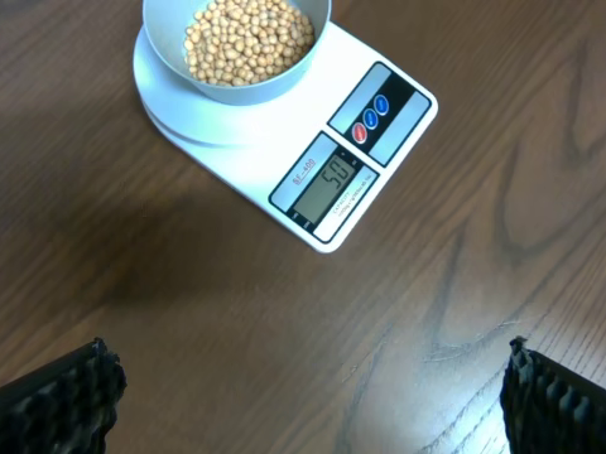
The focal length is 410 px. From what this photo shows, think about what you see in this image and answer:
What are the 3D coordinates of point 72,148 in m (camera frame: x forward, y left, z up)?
(0.333, 0.185, 0.063)

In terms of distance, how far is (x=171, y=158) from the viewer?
0.329 meters

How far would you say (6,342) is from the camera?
303 millimetres

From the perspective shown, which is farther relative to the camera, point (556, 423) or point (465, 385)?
point (465, 385)

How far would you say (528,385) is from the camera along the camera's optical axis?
0.287 ft

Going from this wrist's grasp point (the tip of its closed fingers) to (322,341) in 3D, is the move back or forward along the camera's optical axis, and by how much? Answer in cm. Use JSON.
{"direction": "forward", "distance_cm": 20.2}

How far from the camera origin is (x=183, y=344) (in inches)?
11.79

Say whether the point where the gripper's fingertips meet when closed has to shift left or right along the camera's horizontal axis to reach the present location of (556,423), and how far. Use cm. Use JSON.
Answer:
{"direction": "right", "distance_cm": 4.8}

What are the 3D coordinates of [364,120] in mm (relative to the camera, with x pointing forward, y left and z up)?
(311, -47, 81)

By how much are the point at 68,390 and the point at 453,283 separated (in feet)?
0.896

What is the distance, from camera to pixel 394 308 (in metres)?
0.300

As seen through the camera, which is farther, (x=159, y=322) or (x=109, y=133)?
(x=109, y=133)

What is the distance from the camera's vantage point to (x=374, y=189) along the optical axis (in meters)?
0.304

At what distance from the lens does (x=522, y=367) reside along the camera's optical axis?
0.299ft

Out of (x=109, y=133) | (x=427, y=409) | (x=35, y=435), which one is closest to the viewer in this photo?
(x=35, y=435)

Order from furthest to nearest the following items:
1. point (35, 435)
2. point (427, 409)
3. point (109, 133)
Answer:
point (109, 133)
point (427, 409)
point (35, 435)

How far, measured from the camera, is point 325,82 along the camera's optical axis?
1.025 ft

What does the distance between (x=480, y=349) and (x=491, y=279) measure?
5.3 cm

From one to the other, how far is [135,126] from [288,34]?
14.4 cm

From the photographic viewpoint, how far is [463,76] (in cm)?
33.7

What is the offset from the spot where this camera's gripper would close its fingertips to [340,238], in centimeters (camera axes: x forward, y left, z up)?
(20.3, -2.5, 2.5)

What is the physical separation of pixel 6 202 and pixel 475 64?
0.395 metres

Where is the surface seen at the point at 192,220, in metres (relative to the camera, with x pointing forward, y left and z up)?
(0.318, 0.085, 0.005)

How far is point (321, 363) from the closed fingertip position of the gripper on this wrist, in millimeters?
209

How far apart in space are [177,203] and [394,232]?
0.554 feet

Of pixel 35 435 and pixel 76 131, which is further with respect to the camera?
pixel 76 131

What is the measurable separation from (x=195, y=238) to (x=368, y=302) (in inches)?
5.46
